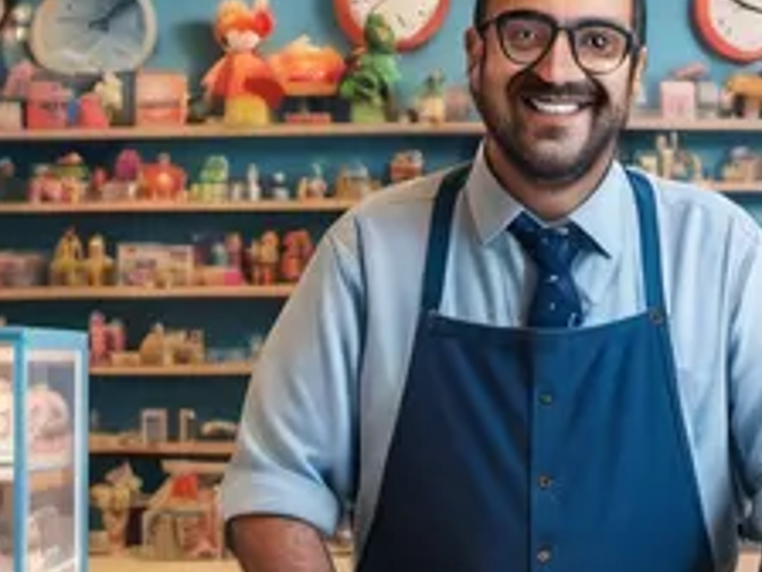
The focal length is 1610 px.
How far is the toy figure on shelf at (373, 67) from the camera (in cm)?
451.2
